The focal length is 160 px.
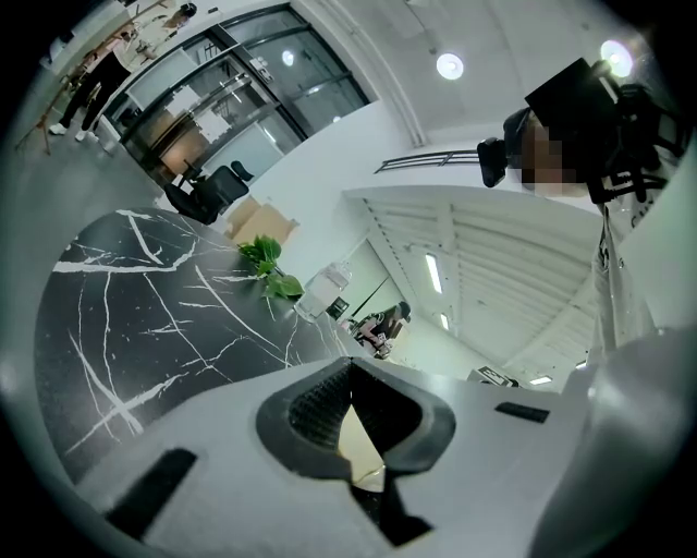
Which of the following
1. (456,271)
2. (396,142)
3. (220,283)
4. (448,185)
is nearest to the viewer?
(220,283)

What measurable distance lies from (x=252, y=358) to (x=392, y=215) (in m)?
3.436

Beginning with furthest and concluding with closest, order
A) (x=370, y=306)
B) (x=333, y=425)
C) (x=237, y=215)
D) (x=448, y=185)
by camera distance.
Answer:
(x=370, y=306), (x=237, y=215), (x=448, y=185), (x=333, y=425)

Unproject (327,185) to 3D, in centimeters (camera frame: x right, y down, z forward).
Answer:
(-43.0, -182.2, 296.1)

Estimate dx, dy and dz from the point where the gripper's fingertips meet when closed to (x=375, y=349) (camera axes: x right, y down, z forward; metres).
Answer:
(0.294, 0.769, 1.701)

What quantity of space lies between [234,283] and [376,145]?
163.18 inches

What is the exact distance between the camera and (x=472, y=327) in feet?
12.166

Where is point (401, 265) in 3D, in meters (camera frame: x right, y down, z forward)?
(1.483, -0.377, 4.549)

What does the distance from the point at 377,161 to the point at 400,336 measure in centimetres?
551.9

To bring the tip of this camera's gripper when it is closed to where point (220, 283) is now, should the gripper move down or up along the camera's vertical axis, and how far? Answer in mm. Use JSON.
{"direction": "up", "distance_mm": 45}

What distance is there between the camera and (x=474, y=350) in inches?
163.05

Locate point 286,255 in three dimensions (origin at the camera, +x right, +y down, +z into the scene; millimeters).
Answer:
(-1229, -456, 3116)

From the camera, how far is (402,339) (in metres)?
5.625

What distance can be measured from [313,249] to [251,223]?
4.267 ft

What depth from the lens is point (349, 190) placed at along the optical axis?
3014mm

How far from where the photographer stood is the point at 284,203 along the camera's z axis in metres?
2.726

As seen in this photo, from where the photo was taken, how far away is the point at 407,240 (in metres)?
3.405

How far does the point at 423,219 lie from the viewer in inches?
101.93

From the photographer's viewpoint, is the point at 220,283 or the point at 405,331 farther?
the point at 405,331

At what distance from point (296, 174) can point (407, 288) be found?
4.449m

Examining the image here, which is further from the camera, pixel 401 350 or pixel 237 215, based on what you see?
pixel 401 350

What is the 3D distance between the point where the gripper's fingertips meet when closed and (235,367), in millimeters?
119

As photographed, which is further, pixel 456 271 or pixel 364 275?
pixel 364 275

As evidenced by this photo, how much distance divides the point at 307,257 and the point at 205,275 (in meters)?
3.248

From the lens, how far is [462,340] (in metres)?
4.468

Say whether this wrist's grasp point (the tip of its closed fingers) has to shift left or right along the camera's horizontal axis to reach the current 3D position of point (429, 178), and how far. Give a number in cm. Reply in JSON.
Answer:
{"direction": "right", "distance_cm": 97.4}

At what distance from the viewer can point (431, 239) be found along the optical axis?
277.6 cm
